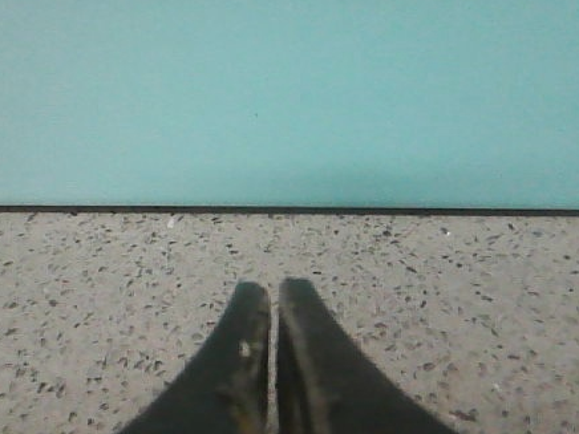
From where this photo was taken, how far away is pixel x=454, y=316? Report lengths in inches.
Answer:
Roughly 7.3 inches.
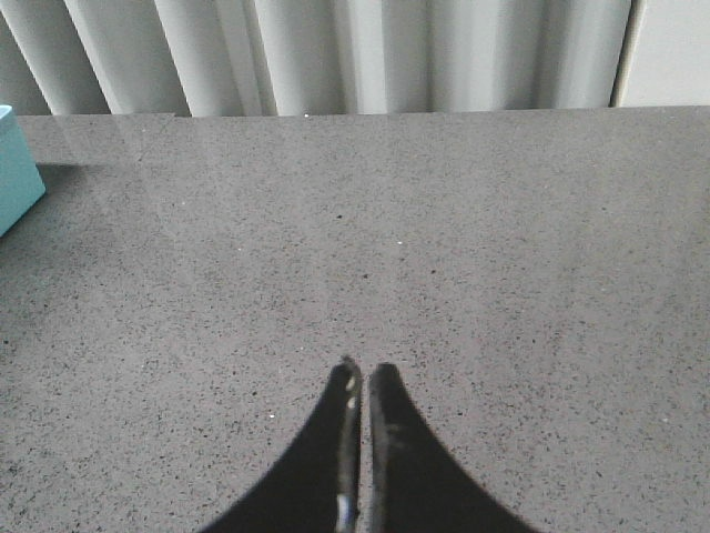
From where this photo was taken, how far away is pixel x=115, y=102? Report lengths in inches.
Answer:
Roughly 29.7 inches.
